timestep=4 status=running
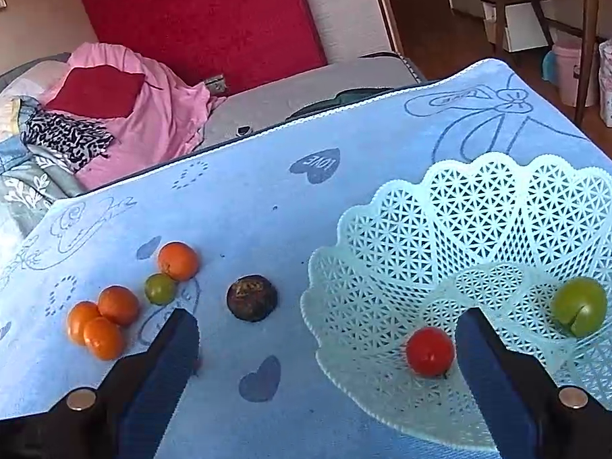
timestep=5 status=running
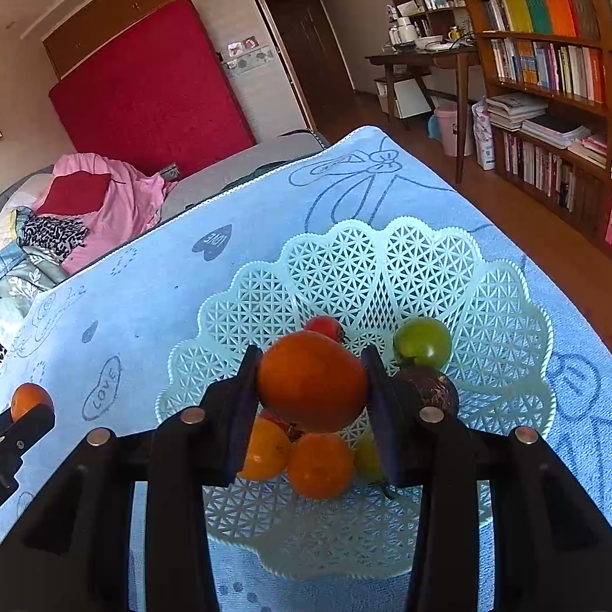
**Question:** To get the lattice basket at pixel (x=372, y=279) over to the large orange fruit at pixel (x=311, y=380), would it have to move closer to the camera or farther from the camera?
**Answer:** closer

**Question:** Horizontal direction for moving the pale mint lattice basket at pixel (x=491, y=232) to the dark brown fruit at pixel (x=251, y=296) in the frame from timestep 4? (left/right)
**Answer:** left

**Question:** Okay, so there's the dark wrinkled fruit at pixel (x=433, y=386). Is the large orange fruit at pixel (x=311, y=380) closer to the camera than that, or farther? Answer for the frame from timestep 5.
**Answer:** closer

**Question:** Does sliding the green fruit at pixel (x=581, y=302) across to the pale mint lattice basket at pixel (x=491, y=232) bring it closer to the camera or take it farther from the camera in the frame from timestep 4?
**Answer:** farther

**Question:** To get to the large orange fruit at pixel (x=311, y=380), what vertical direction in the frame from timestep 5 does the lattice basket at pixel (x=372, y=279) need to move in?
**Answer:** down

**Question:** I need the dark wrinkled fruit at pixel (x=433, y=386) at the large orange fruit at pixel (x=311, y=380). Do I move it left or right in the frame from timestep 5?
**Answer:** left

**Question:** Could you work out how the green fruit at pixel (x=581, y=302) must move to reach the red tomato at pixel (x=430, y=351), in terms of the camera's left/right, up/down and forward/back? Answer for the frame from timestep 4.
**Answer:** left 3.3 inches, down 1.0 inches, forward 0.7 inches

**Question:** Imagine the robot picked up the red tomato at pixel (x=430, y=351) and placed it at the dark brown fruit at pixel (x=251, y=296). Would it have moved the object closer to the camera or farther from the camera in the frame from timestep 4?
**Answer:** farther

